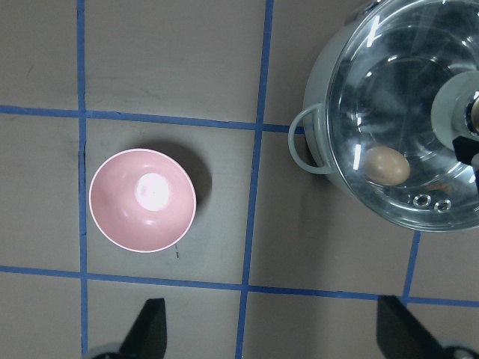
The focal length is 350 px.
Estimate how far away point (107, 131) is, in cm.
47.1
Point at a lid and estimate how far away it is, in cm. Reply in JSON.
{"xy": [400, 63], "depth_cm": 39.8}
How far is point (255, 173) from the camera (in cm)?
48.0
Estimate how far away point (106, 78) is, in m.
0.458
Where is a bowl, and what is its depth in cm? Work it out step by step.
Location: (142, 197)
Opposite edges: (89, 200), (195, 200)
Apparent size = 195 − 89 = 106 px
Real size ≈ 13.4 cm
Distance from the camera = focal length × real size / apparent size = 350 × 13.4 / 106 = 44.2 cm
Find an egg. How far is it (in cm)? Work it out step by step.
Location: (386, 167)
Opposite edges: (364, 157), (408, 175)
Apparent size = √((408 − 364)² + (175 − 157)²) = 48 px
Real size ≈ 5.4 cm
Distance from the camera = focal length × real size / apparent size = 350 × 5.4 / 48 = 39.4 cm
